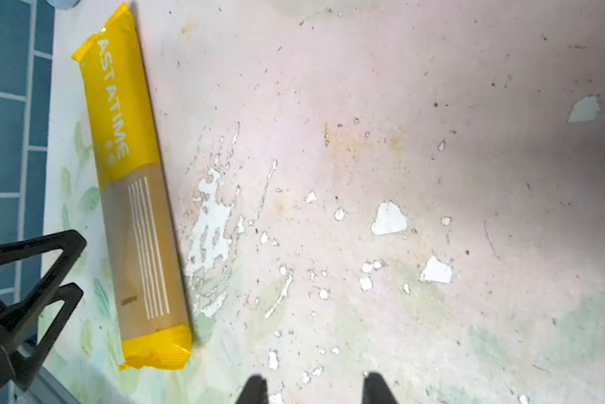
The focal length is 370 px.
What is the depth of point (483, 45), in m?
0.182
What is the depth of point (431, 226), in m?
0.194
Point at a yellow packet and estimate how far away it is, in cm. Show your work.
Location: (134, 200)
Opposite edges: (106, 23), (157, 368)
Span in the image = √((157 − 106)² + (368 − 23)²) = 349 px
Real span ≈ 29.5 cm
Distance from the camera = focal length × real span / span in the image = 370 × 29.5 / 349 = 31.3 cm
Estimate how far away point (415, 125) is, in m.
0.201
